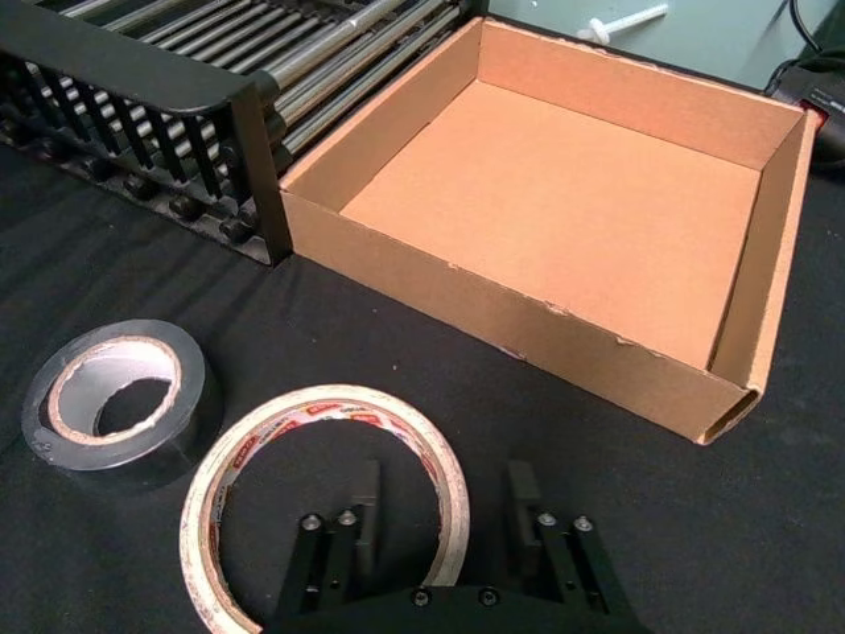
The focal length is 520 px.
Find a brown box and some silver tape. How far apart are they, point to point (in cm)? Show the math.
Brown box: at (528, 337), depth ≈ 20.6 cm
Silver tape: at (123, 398), depth ≈ 20.3 cm
Offset in the image plane ≈ 16.1 cm
Depth offset = 20.6 − 20.3 = 0.3 cm
Straight-line distance = √(offset in the image plane² + depth offset²) = √(16.1² + 0.3²) = 16.1 cm
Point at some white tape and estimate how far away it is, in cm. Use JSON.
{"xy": [266, 456], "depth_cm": 19.1}
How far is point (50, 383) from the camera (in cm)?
18.0
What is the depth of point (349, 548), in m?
0.146
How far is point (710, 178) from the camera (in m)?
0.298
